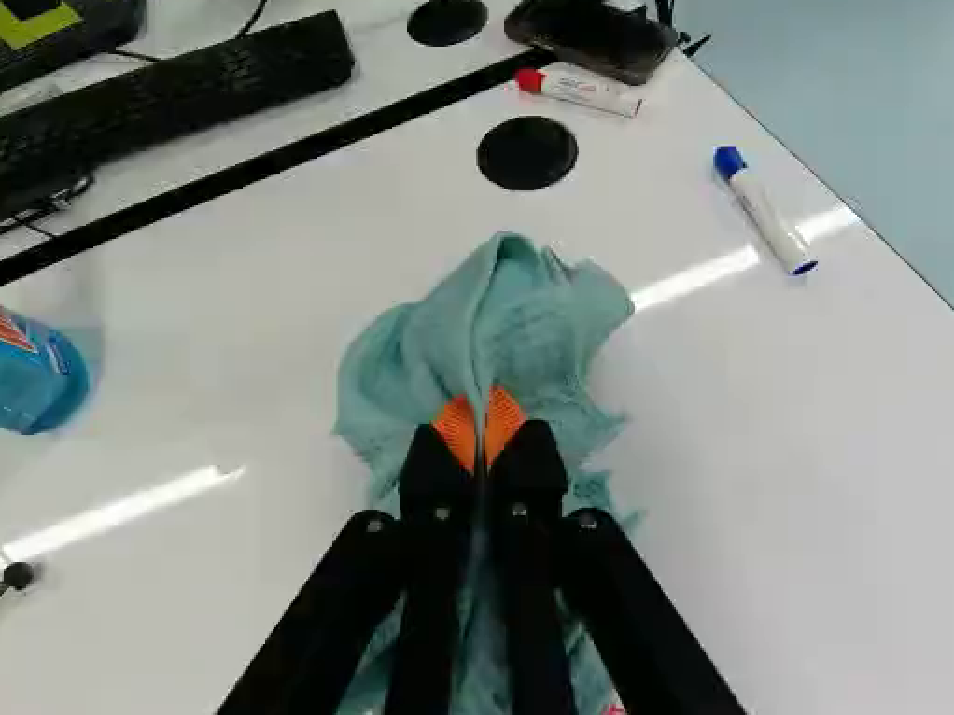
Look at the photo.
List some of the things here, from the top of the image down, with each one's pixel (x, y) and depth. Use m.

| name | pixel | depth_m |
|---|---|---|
| whiteboard marker | [602, 96] | 0.402 |
| whiteboard marker | [785, 241] | 0.319 |

